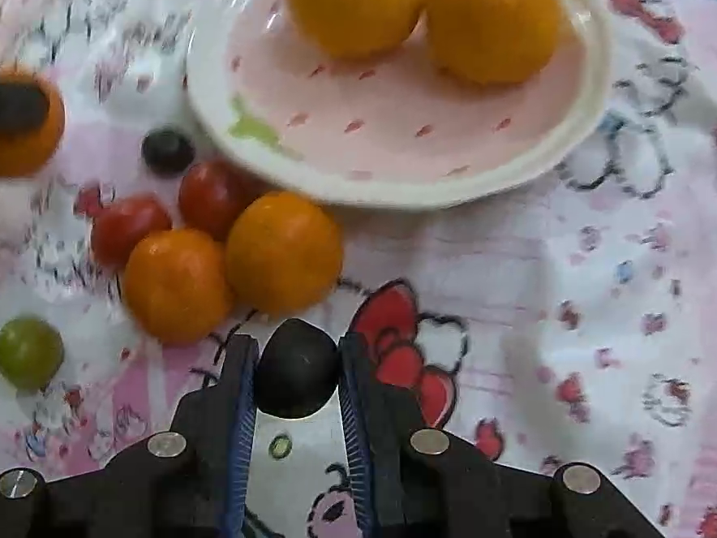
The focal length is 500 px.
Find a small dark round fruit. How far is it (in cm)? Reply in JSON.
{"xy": [166, 149], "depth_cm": 22.0}
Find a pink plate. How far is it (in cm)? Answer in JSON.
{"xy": [388, 131], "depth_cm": 21.3}
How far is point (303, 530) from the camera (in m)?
0.138
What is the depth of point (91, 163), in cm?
23.8
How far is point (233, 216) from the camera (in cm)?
19.6
